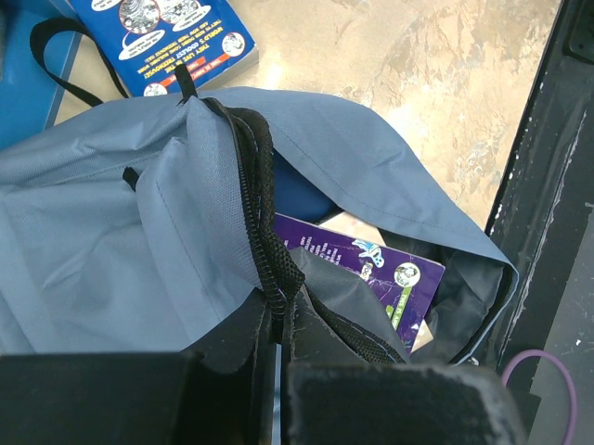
### which one is more distant the spot at (x=333, y=34) or the purple book near (x=371, y=269)
A. the purple book near (x=371, y=269) B. the spot at (x=333, y=34)
B.

### I want to know how far the spot at (x=519, y=190) is from the camera.
A. 42 centimetres B. 75 centimetres
A.

### Is the spot at (x=122, y=177) set back farther from the camera than the spot at (x=35, y=101)?
A. Yes B. No
B.

### Looking at this photo, would you say the spot at (x=11, y=171) is nearer to the camera than the spot at (x=576, y=197)?
A. No B. Yes
B.

### How far is the spot at (x=48, y=265) from me, looking through this camera?
A. 43 centimetres B. 28 centimetres C. 18 centimetres
B.

### So how far is the spot at (x=576, y=197) from the purple book near (x=371, y=269)?
A. 29 centimetres B. 18 centimetres
A.

